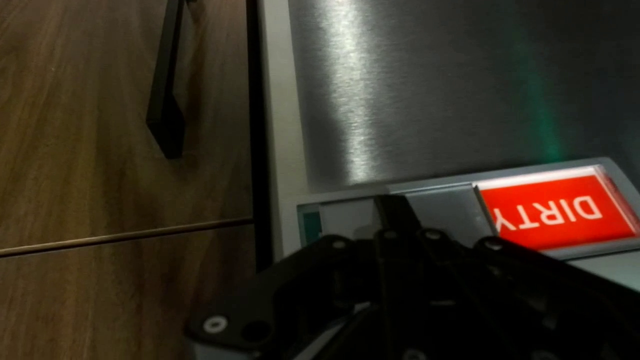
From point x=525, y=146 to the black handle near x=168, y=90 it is 0.218 meters.
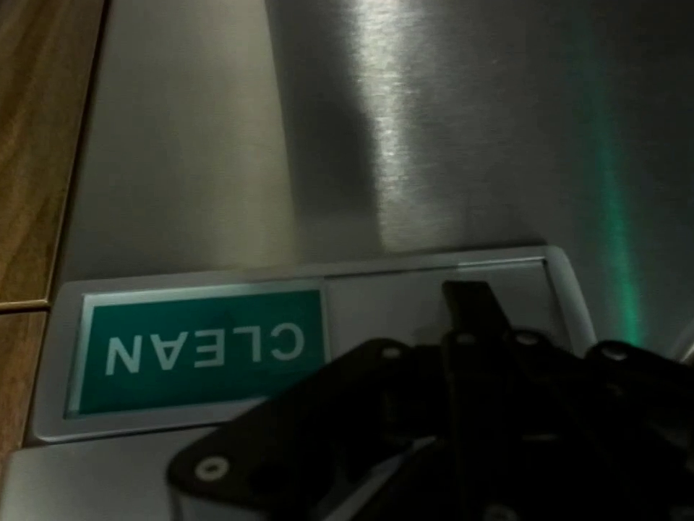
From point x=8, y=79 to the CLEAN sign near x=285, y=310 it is 0.197 meters.
